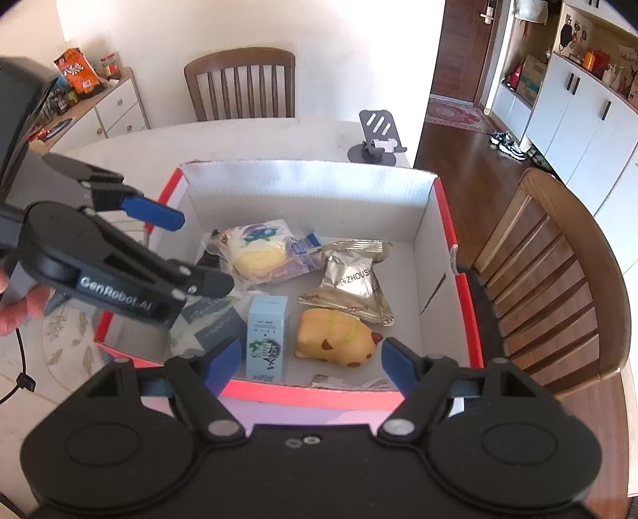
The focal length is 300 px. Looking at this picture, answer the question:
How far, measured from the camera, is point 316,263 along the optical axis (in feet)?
0.903

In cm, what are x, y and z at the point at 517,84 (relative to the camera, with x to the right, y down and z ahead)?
(155.4, -146.2, 152.5)

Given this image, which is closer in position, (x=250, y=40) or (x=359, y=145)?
(x=359, y=145)

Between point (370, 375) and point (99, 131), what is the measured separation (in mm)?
1130

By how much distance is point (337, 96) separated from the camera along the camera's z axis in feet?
3.317

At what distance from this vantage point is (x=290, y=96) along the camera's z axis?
94.3cm

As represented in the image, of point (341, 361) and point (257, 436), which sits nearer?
point (257, 436)

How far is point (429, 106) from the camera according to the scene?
6.701ft

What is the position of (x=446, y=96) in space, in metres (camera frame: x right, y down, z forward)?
(1.182, -1.601, 2.140)

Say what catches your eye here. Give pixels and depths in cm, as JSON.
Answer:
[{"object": "light blue carton", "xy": [267, 335], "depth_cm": 22.4}, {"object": "dark blue card", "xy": [217, 323], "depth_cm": 24.0}, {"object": "silver foil snack packet", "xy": [353, 280], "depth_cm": 26.7}, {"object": "grey phone stand", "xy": [377, 136], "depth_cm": 38.9}, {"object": "blueberry bread packet", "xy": [259, 250], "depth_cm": 26.3}, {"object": "yellow squishy toy", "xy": [335, 335], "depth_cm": 23.3}]

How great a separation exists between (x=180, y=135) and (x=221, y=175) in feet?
1.086

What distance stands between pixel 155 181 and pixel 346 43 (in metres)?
0.863

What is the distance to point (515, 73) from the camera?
4.845 feet

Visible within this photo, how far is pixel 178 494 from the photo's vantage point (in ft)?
0.123

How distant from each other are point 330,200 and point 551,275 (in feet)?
1.602

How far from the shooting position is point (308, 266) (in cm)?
27.3

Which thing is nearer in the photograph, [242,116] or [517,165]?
[242,116]

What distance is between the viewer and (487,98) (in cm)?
192.1
